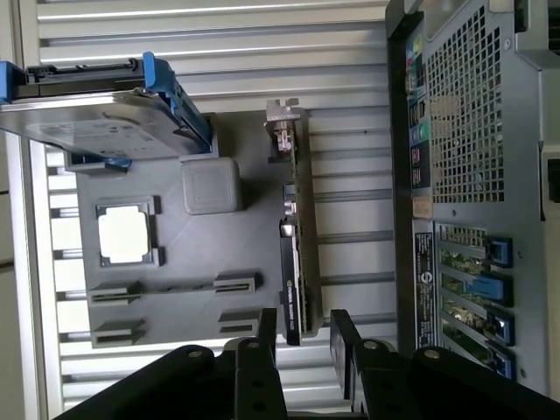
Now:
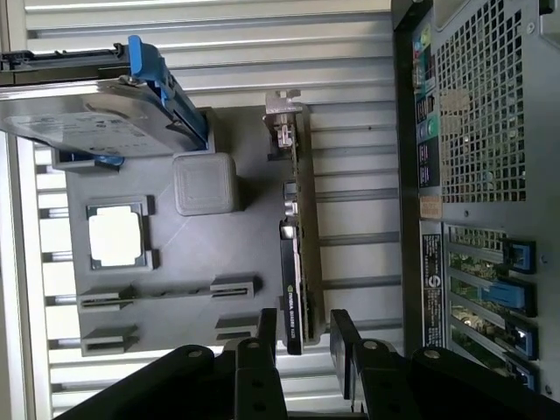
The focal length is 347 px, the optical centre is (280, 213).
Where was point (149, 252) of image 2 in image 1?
[155, 249]
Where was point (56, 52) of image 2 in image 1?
[77, 67]
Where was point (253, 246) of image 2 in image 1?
[254, 244]
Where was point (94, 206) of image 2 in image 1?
[104, 205]
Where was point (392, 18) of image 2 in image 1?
[386, 28]
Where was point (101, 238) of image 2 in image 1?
[111, 236]
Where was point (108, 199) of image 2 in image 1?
[116, 199]
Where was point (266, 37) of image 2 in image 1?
[266, 45]
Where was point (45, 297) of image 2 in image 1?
[56, 293]
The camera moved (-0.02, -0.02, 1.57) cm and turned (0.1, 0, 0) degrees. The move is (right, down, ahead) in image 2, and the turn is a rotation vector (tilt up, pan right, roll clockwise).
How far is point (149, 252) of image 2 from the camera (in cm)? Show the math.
Same point in image 1: (155, 249)
Lens distortion: small
Without the rotation = (155, 249) rotated by (-0.1, 0, 0) degrees = (155, 250)
Shift in x = 155 − 149 = 6 px, too small to triangulate
Estimated depth ≈ 28.9 cm
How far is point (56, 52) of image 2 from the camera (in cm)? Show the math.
Same point in image 1: (77, 67)
Lens distortion: small
Without the rotation = (77, 67) rotated by (-0.1, 0, 0) degrees = (77, 68)
Shift in x = 77 − 56 = 21 px
Pixels from centre = 77 − 280 = -203 px
Depth = (focal length × move right − pixels from centre × move ahead) / shift = (347 × (-0.02) − (-203) × 1.57) / 21 = (-6.94 − (-318.71)) / 21 = 311.77 / 21 = 14.8 cm
